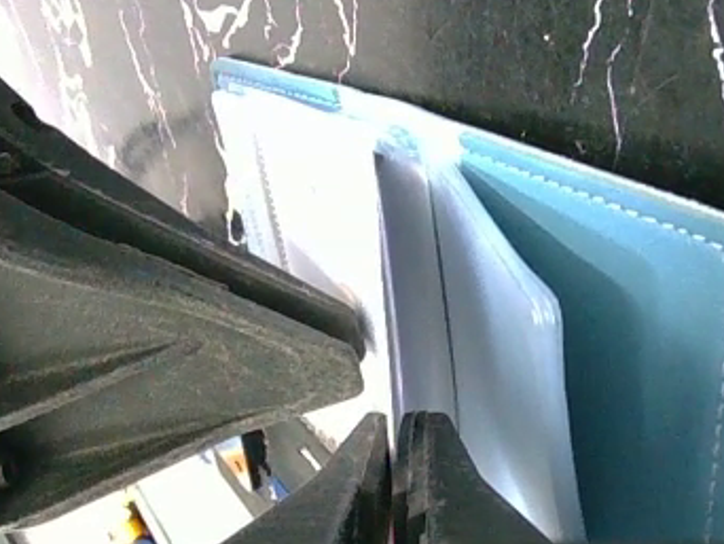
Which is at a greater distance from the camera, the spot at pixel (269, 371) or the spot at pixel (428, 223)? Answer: the spot at pixel (269, 371)
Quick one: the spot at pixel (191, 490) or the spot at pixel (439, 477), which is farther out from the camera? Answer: the spot at pixel (191, 490)
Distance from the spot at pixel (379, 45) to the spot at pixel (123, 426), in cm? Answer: approximately 9.0 centimetres
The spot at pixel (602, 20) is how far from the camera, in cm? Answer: approximately 10.6 centimetres
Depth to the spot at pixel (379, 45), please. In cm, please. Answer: approximately 15.1 centimetres
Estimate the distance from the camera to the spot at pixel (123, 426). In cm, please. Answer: approximately 17.2 centimetres
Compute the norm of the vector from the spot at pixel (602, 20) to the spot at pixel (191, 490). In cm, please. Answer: approximately 47.3 centimetres
